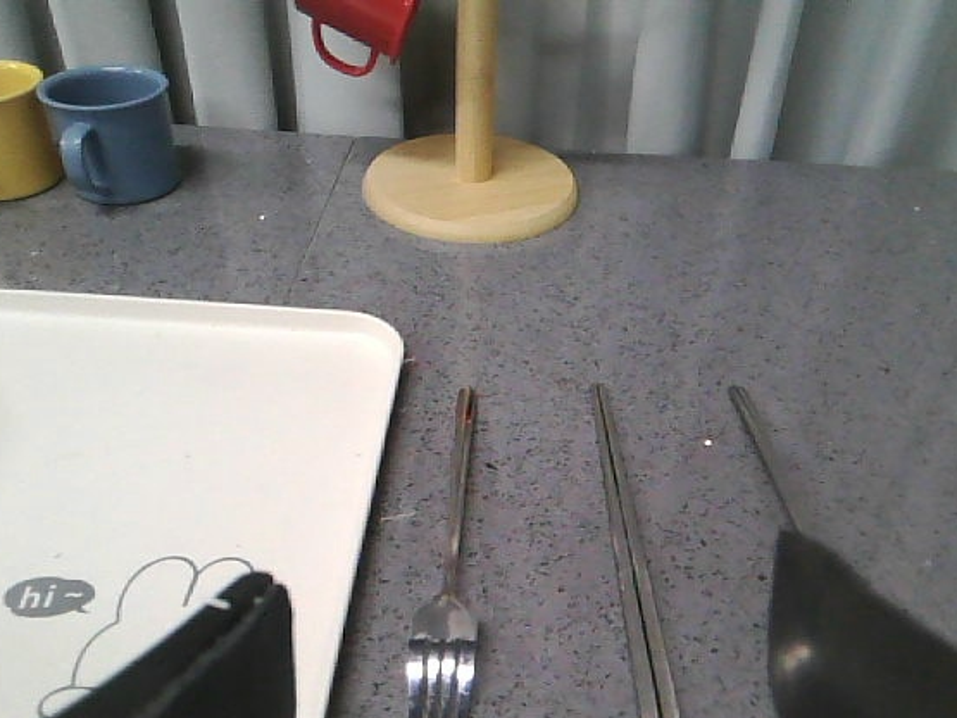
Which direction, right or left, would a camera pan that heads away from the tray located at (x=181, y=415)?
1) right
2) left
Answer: 1) right
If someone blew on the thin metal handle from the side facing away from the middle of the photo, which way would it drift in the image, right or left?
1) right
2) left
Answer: 2) left
